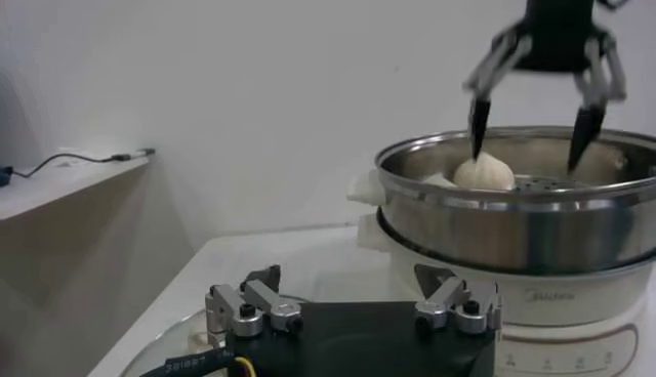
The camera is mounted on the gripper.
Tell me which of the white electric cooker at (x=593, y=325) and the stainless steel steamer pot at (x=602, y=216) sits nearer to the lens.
The stainless steel steamer pot
